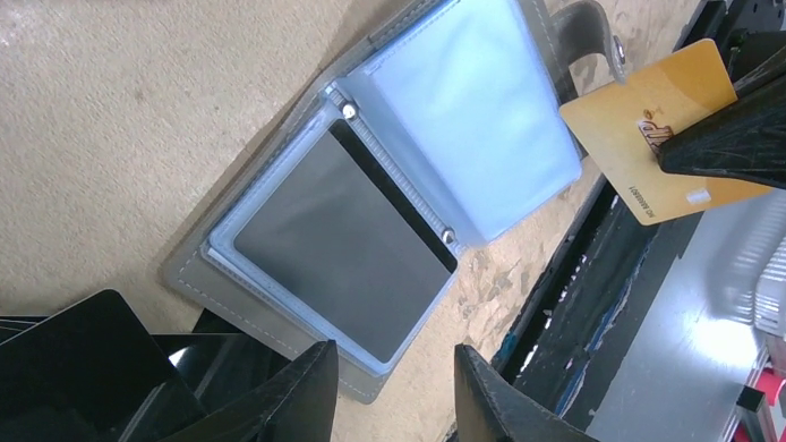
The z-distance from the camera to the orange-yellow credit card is 18 centimetres.
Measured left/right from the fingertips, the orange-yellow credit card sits 9 centimetres right.
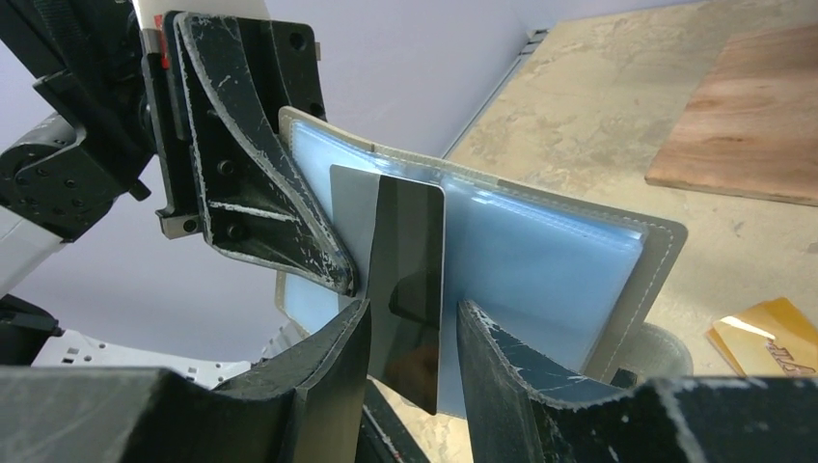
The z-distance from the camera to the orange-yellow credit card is 32 centimetres.
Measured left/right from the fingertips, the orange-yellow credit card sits 27 centimetres right.
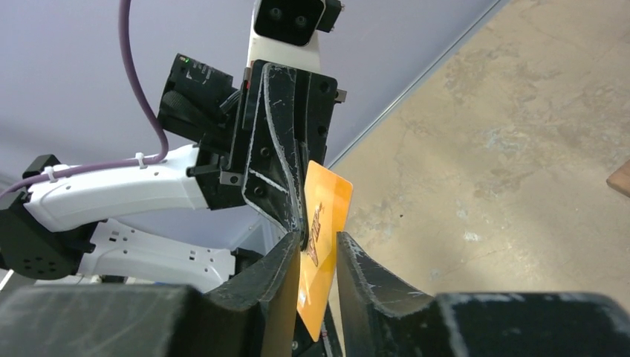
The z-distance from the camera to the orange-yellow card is 15 centimetres.
